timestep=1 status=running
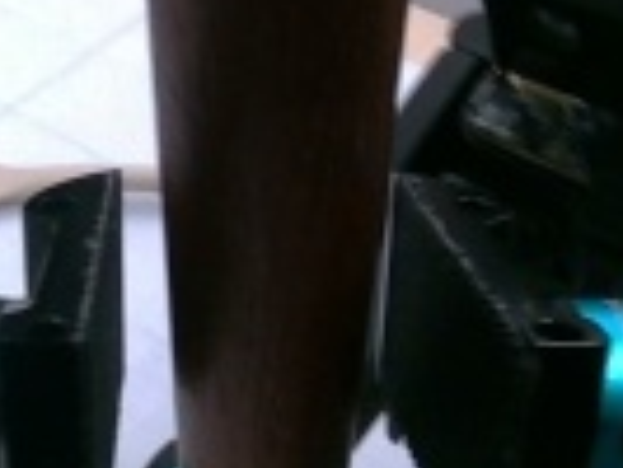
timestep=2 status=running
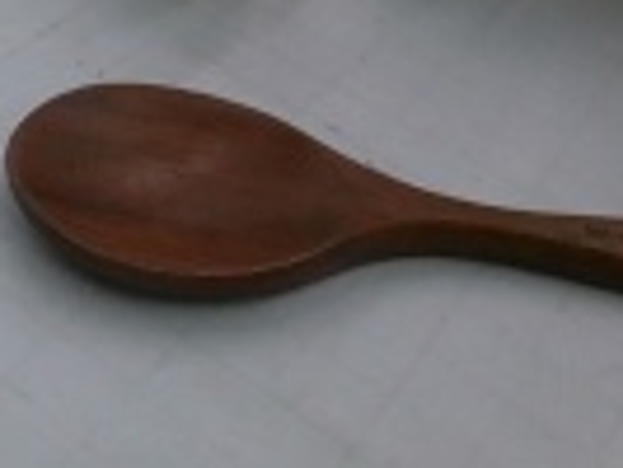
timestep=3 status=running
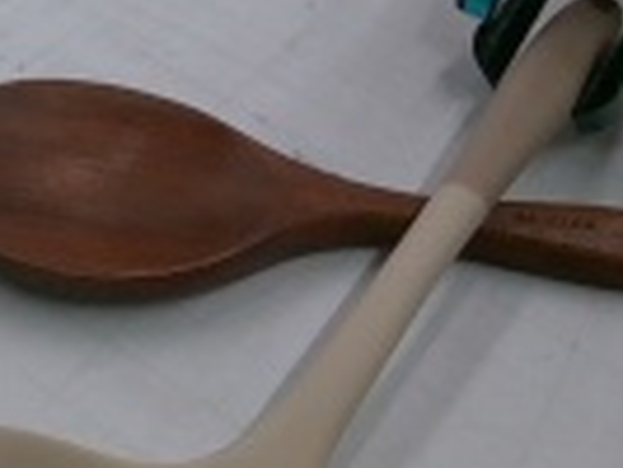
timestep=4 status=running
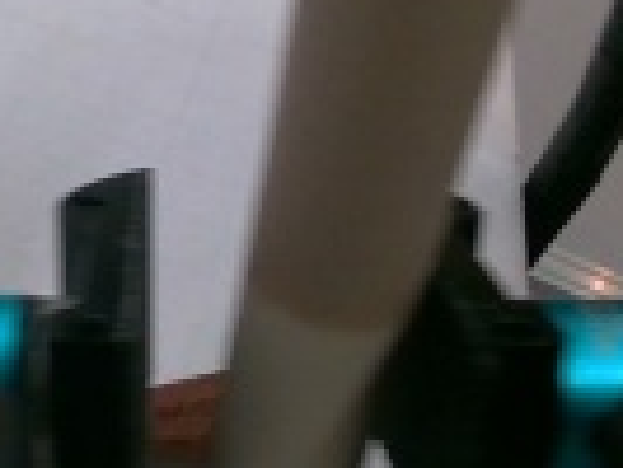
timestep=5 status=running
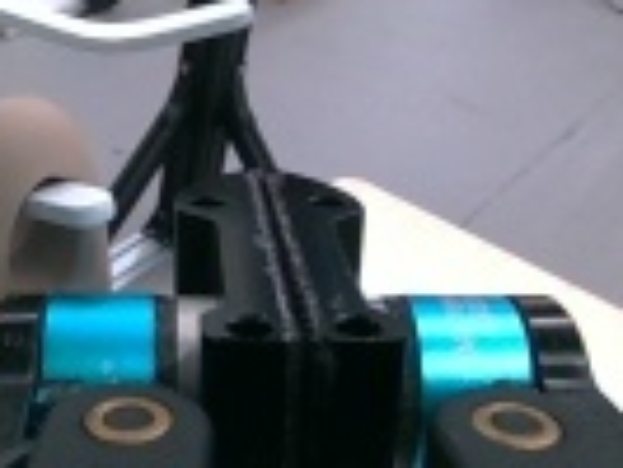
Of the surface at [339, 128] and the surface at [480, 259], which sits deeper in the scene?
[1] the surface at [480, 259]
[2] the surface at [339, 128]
[2]
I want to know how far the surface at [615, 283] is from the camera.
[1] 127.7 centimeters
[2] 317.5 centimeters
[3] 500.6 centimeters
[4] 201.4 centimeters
[4]
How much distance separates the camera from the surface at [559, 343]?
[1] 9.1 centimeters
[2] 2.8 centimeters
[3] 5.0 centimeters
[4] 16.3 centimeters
[1]
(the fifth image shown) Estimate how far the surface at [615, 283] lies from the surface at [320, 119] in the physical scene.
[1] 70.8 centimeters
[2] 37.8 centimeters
[1]
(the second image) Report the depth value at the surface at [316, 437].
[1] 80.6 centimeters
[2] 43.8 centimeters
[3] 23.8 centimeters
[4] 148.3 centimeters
[3]
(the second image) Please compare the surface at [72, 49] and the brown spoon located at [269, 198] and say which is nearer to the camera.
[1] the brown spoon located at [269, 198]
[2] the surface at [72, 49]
[1]
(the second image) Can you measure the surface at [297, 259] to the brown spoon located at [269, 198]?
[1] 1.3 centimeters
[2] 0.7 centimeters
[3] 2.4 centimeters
[3]
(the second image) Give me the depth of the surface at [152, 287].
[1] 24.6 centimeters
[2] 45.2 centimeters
[1]
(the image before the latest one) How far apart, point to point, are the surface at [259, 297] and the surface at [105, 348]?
1.6 centimeters
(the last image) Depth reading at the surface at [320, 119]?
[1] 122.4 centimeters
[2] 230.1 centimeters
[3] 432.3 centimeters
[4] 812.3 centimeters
[2]
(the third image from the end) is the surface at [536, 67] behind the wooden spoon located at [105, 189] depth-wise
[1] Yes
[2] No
[1]
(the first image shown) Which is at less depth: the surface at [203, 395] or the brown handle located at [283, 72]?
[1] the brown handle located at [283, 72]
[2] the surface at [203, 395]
[1]
